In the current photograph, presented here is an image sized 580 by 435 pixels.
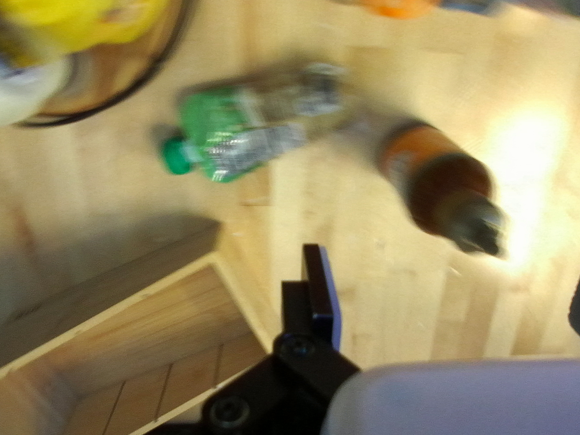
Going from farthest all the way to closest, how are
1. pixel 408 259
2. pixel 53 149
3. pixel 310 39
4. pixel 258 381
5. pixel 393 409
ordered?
pixel 408 259 > pixel 53 149 > pixel 310 39 > pixel 258 381 > pixel 393 409

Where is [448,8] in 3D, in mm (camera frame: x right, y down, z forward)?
(116, -153, 344)

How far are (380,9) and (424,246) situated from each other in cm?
27.1

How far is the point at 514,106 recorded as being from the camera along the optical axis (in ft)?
1.245

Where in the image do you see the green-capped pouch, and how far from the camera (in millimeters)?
[250, 120], 358 millimeters

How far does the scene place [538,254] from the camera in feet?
1.443

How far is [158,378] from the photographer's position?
1.508 ft

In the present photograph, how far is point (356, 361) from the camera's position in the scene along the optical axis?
49.2 centimetres

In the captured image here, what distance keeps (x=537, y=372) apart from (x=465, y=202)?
192 mm

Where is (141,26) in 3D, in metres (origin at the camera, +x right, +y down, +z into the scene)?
(-0.096, -0.123, 0.291)

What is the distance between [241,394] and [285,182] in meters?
0.312

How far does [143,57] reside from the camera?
0.334 metres

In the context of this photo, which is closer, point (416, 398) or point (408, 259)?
point (416, 398)

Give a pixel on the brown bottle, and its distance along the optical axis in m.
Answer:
(446, 186), 0.278 m

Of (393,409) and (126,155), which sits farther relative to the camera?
(126,155)

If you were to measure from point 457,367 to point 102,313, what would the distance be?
1.107 ft

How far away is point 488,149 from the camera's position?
0.395m

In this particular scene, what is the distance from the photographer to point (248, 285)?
0.413m

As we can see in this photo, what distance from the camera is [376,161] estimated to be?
1.298 ft
